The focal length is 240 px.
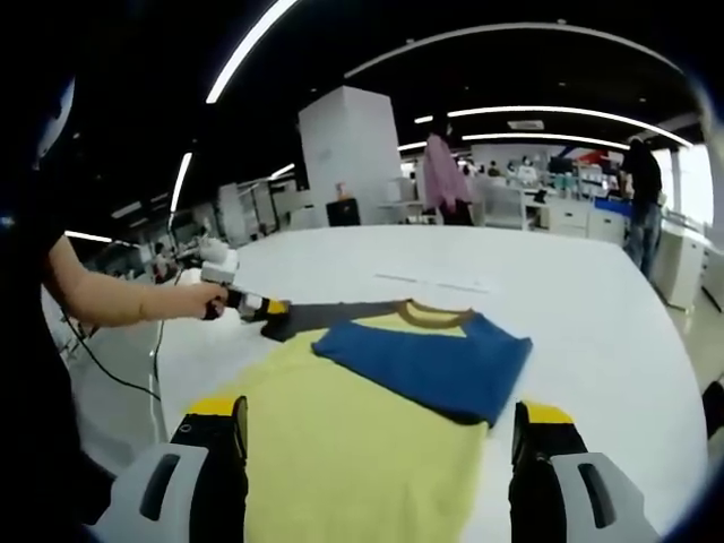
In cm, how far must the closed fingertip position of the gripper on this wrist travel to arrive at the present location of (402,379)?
15.9

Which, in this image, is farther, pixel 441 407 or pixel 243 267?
pixel 243 267

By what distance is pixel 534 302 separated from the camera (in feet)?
1.20

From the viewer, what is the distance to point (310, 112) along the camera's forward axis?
2723 mm

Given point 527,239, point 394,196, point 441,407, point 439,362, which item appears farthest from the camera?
point 394,196

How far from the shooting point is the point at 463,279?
0.50 meters

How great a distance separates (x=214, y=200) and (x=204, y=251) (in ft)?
17.07

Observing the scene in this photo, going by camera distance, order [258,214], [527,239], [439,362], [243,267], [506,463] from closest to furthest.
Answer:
[506,463] < [439,362] < [527,239] < [243,267] < [258,214]

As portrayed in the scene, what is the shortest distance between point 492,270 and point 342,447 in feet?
1.59

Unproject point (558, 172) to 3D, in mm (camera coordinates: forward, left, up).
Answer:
(3609, -3990, 2576)

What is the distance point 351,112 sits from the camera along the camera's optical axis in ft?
8.07

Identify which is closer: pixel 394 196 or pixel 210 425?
pixel 210 425

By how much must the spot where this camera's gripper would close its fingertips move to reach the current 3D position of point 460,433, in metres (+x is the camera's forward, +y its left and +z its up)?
(0.066, -0.073, -0.084)

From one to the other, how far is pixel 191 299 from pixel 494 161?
19.513ft

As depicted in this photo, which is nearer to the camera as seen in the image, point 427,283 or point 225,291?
point 225,291

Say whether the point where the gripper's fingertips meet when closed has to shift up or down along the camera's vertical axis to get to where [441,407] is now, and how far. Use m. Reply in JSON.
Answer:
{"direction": "down", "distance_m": 0.069}

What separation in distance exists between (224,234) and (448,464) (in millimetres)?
5453

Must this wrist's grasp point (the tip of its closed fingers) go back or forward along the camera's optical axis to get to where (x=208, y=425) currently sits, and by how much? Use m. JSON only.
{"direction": "back", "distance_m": 0.060}

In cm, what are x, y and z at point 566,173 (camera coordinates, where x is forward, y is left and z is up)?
(341.4, -405.1, 248.3)

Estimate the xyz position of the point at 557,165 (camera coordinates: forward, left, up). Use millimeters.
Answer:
(3570, -3974, 2729)

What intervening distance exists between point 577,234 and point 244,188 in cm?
567.2

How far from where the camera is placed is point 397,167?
3.25 meters

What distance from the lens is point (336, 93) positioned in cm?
234.8

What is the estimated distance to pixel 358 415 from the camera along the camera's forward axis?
0.24 m

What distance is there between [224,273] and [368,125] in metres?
3.26

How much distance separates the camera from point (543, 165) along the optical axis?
3794 millimetres

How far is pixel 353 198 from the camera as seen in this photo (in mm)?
2760
